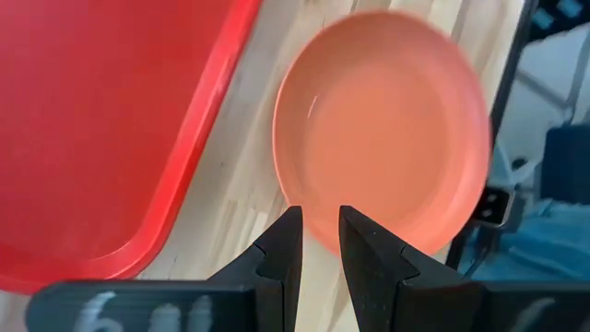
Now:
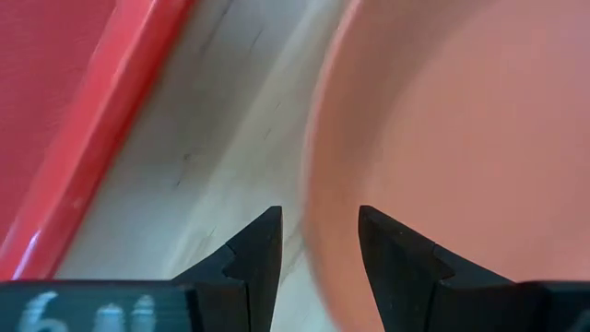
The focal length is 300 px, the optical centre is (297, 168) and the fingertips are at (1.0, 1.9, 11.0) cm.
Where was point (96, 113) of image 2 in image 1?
[185, 159]
